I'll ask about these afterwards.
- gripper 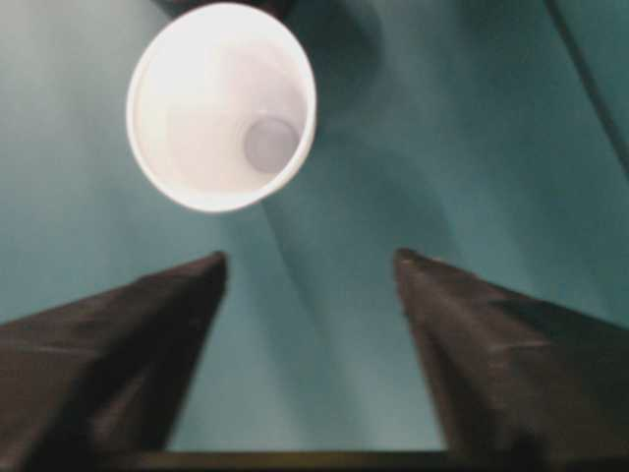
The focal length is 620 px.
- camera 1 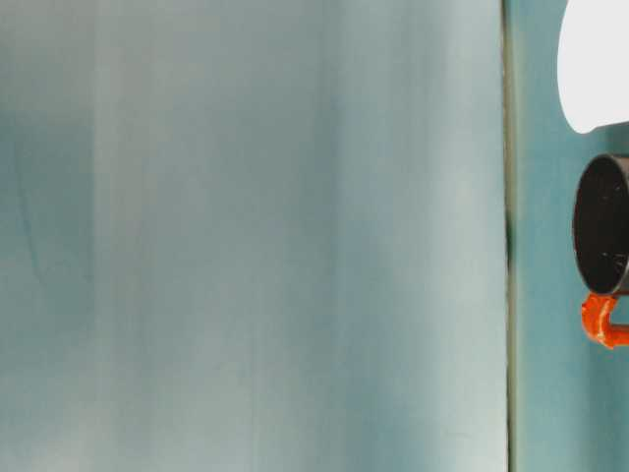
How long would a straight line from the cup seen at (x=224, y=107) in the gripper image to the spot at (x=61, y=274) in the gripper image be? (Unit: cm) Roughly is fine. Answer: The direct distance between the cup seen at (x=224, y=107) in the gripper image and the spot at (x=61, y=274) in the gripper image works out to 13 cm.
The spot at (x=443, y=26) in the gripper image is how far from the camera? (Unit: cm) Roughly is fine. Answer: From the lens, the spot at (x=443, y=26) in the gripper image is about 30 cm away.
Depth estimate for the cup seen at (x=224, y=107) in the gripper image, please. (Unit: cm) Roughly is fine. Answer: From the lens, the cup seen at (x=224, y=107) in the gripper image is about 29 cm away.
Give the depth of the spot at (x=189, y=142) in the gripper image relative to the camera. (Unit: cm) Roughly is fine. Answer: Looking through the camera, the spot at (x=189, y=142) in the gripper image is about 27 cm away.
